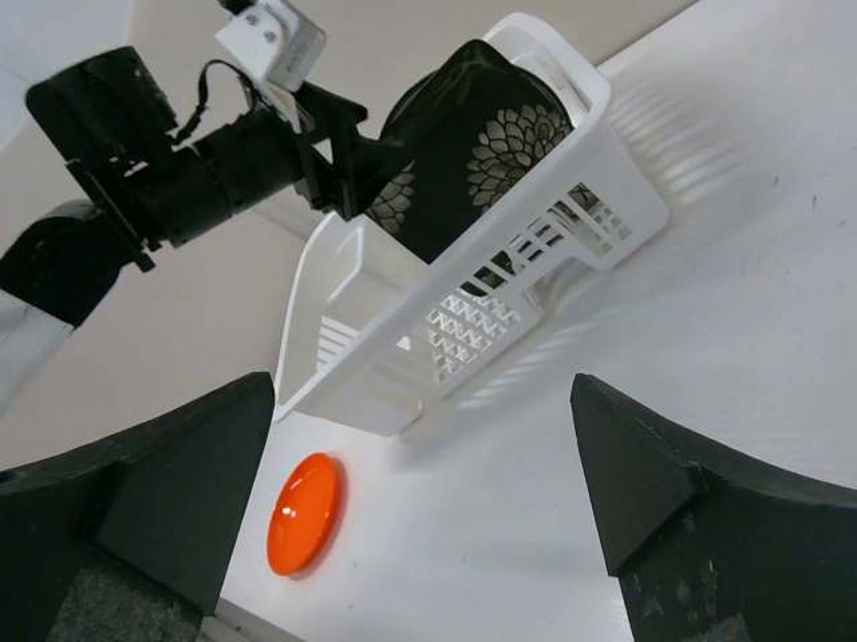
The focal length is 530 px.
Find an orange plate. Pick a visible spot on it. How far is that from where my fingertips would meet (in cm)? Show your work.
Where the fingertips would meet: at (419, 384), depth ≈ 14.9 cm
Orange plate: at (308, 504), depth ≈ 66.4 cm
Ahead = object depth - fingertip depth = 66.4 - 14.9 = 51.5 cm
Right of the fingertips ≈ -16.1 cm
Down from the fingertips ≈ 21.9 cm
Straight-line distance = √(ahead² + right² + down²) = √(51.5² + (-16.1)² + 21.9²) = 58.2 cm
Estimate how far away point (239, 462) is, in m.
0.126
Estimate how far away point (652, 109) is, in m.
0.530
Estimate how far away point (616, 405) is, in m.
0.116
